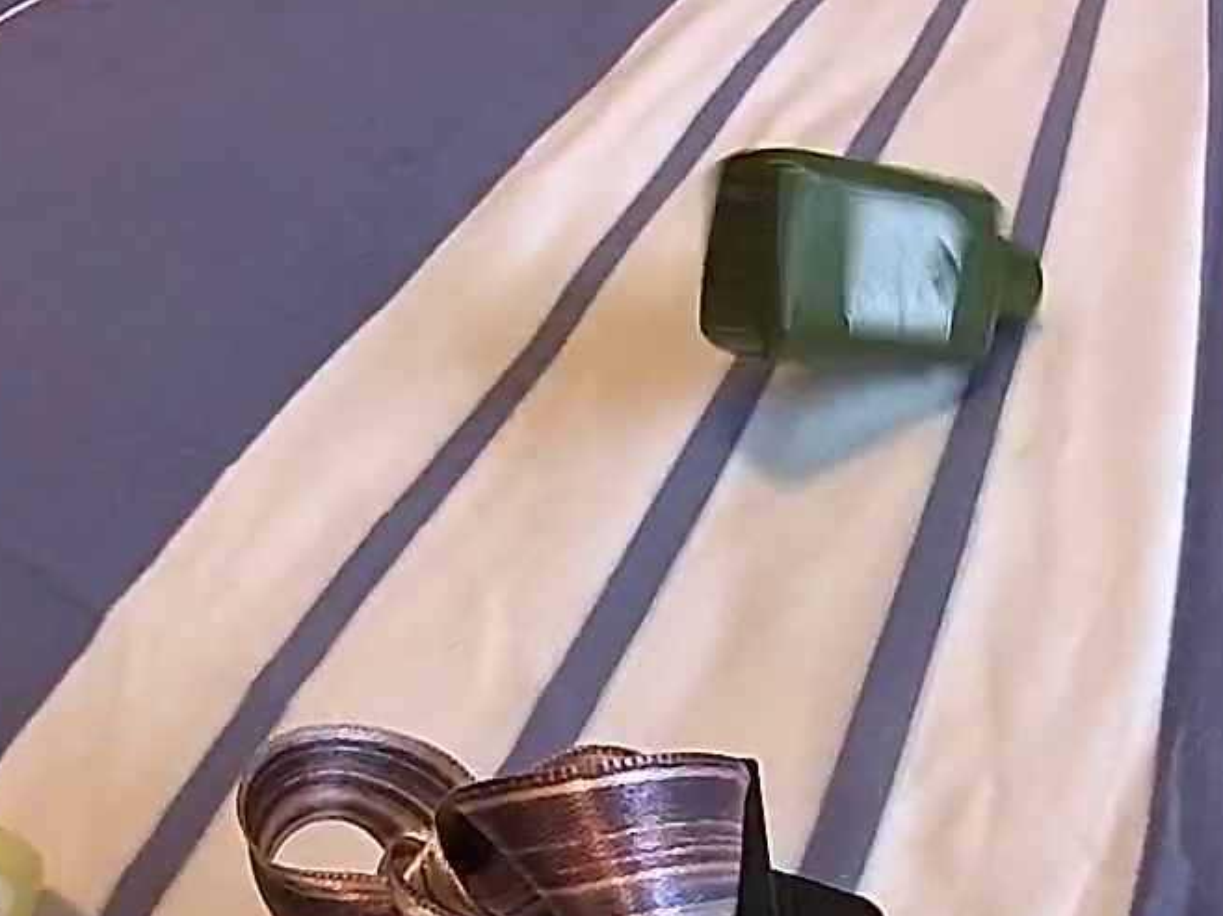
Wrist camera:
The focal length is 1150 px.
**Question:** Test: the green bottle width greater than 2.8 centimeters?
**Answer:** yes

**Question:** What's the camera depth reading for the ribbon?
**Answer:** about 8.4 centimeters

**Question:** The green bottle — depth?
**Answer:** about 21.8 centimeters

